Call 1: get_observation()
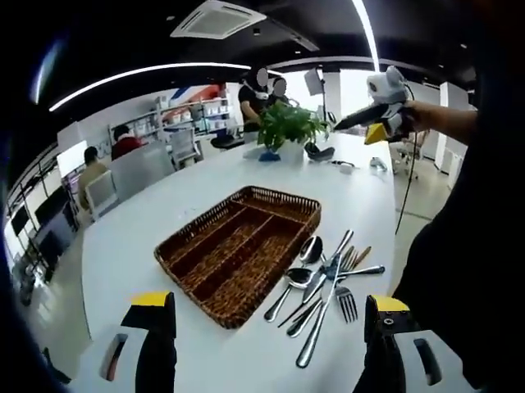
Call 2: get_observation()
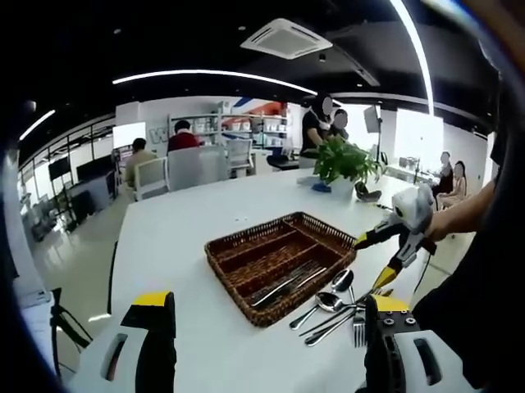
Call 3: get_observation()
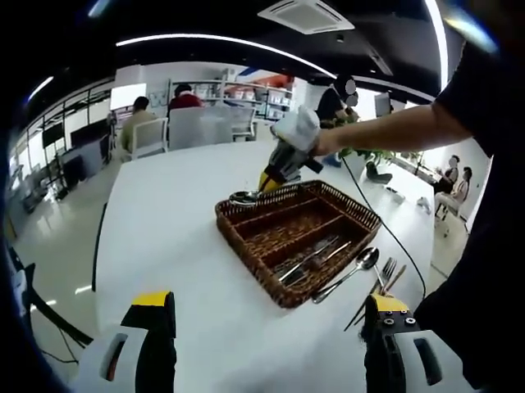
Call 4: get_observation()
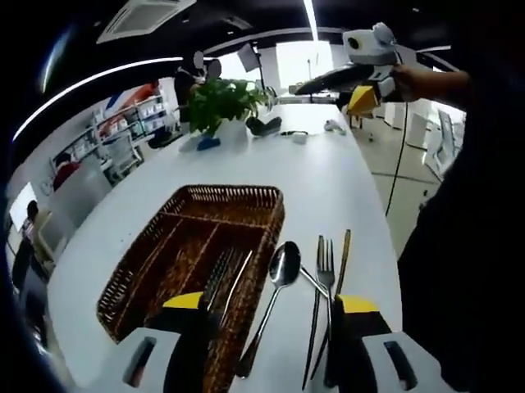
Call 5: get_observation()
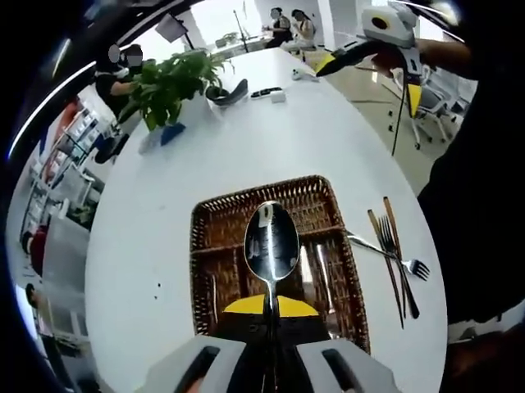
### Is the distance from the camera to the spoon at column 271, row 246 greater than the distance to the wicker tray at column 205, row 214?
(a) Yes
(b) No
(b)

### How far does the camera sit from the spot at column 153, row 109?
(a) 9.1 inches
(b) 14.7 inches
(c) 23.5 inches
(b)

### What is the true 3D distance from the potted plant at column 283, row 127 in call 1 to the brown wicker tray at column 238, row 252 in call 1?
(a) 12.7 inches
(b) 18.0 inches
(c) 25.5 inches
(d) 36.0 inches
(c)

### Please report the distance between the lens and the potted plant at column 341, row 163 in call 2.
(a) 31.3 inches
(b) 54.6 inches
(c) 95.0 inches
(a)

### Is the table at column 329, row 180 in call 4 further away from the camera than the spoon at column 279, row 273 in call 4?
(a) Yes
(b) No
(a)

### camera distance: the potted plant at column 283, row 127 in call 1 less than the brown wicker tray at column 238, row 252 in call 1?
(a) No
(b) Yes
(a)

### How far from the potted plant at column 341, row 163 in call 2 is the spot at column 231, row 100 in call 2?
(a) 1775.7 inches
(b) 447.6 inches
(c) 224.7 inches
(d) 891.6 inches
(c)

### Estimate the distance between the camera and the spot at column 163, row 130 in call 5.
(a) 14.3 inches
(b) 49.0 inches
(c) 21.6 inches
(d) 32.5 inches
(c)

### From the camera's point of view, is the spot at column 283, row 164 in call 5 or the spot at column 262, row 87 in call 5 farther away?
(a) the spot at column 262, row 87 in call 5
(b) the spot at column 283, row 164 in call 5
(a)

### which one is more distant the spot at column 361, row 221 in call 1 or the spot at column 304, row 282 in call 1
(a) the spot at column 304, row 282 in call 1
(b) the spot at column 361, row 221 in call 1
(b)

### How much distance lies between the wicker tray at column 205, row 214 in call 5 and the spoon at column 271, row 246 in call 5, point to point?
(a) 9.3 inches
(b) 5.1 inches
(a)

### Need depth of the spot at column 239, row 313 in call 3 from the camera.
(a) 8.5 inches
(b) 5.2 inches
(a)

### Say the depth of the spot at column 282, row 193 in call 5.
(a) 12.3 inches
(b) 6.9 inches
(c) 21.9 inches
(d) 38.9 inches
(a)

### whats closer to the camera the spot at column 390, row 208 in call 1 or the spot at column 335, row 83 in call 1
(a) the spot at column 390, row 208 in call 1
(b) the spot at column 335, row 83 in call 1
(a)

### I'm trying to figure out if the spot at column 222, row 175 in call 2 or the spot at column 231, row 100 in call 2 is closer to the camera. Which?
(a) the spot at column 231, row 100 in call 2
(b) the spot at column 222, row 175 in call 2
(b)

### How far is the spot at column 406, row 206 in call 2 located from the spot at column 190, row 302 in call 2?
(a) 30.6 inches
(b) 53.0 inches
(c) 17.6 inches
(c)

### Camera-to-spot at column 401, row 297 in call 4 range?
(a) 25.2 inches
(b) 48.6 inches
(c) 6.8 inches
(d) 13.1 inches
(c)

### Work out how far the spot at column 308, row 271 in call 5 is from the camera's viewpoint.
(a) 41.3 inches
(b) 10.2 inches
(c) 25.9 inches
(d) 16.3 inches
(b)

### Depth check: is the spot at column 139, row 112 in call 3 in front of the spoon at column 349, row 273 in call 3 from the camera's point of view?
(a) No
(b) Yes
(a)

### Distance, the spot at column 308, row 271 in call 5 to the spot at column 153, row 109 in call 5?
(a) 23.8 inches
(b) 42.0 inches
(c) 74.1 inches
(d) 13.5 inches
(a)

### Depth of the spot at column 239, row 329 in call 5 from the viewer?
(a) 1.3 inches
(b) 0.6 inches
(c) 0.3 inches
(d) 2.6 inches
(d)

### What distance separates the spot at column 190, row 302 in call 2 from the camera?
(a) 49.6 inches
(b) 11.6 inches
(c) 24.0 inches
(b)

